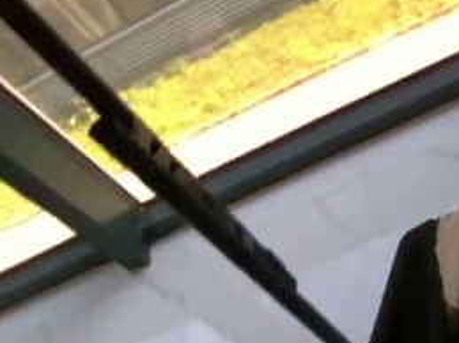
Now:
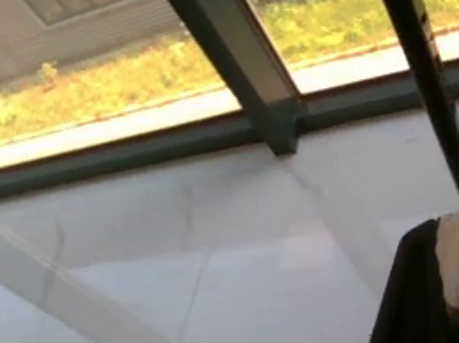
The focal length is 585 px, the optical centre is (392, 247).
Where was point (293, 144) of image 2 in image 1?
[144, 255]
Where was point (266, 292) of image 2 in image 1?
out of view
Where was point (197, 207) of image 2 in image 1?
out of view
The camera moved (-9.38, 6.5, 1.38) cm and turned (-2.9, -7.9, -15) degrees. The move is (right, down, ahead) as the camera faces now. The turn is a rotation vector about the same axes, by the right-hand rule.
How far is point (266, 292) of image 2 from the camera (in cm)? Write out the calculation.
Same point in image 1: out of view, so can't triangulate
Estimated depth ≈ 99.9 cm
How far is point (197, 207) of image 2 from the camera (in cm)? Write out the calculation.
Same point in image 1: out of view, so can't triangulate
Estimated depth ≈ 117.6 cm
